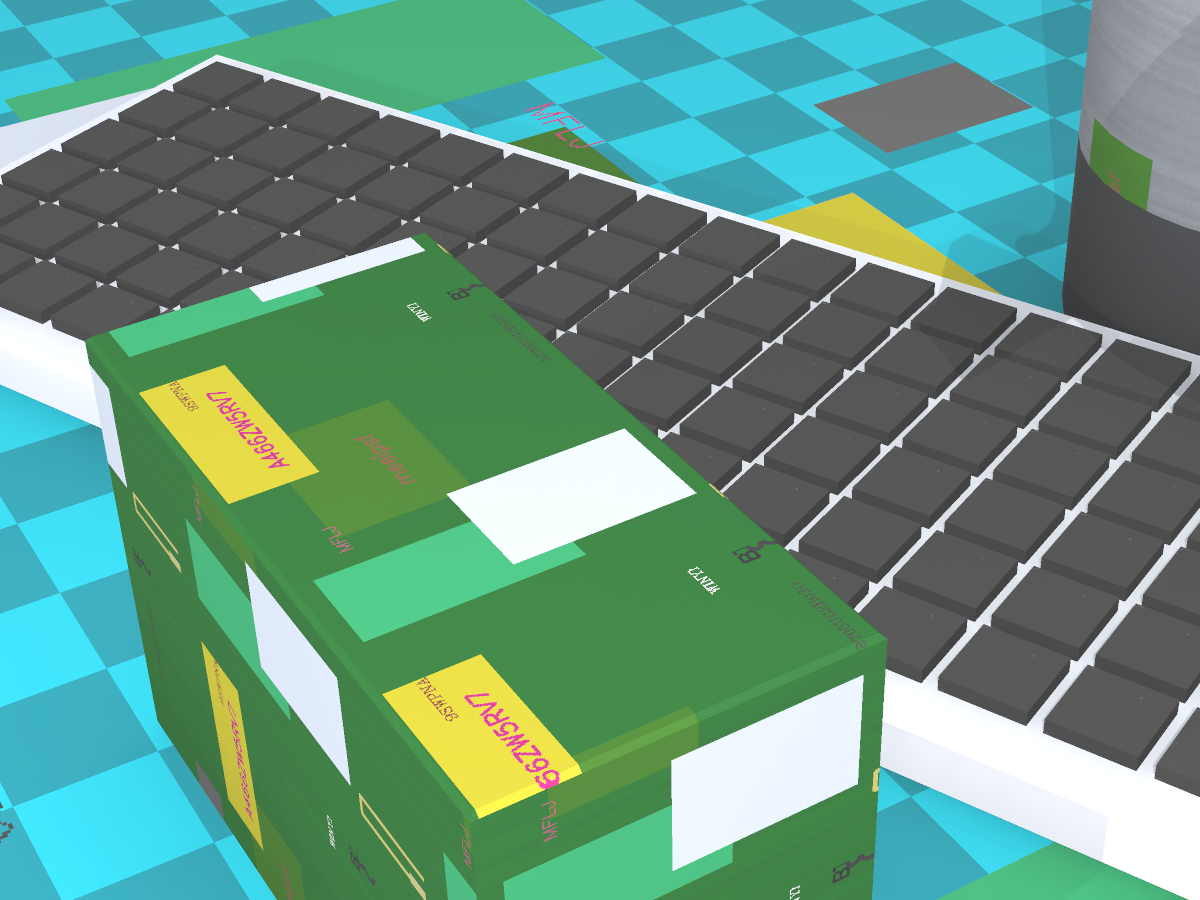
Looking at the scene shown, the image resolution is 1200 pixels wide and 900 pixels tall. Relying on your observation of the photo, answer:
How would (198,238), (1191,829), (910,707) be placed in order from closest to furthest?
1. (1191,829)
2. (910,707)
3. (198,238)

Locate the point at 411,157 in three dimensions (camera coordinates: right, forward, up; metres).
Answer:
(-0.044, 0.518, 0.068)

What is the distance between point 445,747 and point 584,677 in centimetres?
2.0

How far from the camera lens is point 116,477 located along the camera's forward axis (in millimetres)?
350

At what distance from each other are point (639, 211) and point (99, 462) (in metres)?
0.131

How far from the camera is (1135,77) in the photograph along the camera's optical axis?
1.413 ft

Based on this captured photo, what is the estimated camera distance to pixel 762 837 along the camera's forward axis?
0.924 feet

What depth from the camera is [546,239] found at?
1.589 ft

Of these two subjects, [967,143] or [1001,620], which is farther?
[967,143]

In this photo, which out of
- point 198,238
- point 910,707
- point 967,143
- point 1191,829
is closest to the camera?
point 1191,829

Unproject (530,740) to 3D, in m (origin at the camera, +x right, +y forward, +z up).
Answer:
(-0.008, 0.261, -0.034)

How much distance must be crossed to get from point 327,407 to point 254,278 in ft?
0.528

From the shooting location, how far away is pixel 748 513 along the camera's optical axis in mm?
400

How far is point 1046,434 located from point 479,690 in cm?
18.2

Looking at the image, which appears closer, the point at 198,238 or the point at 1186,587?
the point at 1186,587

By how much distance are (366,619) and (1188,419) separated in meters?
0.201

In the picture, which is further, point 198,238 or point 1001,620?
point 198,238

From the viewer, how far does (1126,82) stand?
0.434 metres

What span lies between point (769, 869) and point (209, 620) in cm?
9.4

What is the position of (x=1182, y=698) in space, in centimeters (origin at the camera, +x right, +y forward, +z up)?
(9.5, 35.9, -4.0)

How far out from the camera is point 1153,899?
0.343 metres

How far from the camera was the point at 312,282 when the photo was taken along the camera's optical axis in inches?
13.75

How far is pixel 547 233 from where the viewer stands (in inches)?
19.15
